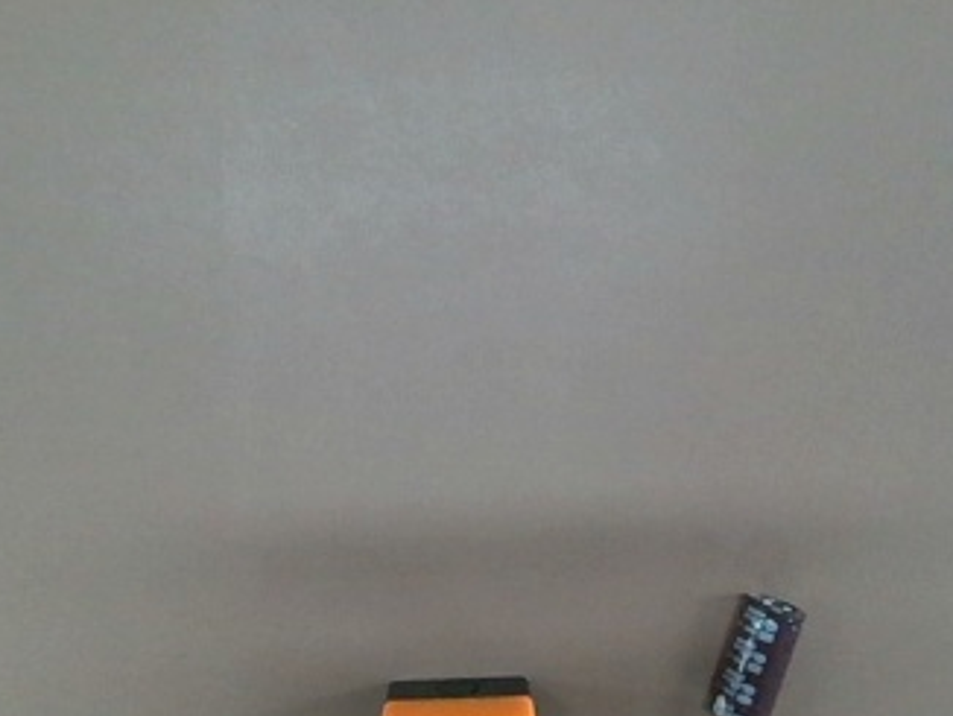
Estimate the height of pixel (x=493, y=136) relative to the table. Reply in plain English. It's 0.0 cm up.
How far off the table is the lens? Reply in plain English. It's 55.1 cm up.
